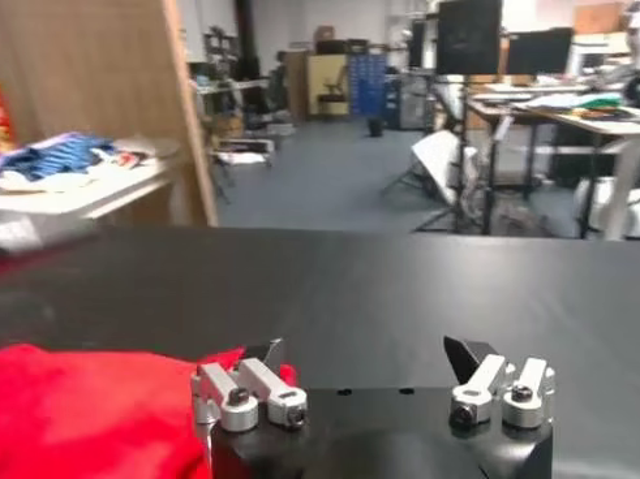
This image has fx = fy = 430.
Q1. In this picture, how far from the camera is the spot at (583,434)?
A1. 264 mm.

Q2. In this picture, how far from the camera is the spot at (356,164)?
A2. 4447 mm.

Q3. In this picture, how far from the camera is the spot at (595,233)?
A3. 2374 mm.

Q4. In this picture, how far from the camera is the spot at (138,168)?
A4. 1078 mm.

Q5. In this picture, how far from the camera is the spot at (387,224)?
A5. 2832 mm.

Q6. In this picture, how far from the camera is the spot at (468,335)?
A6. 367 mm.

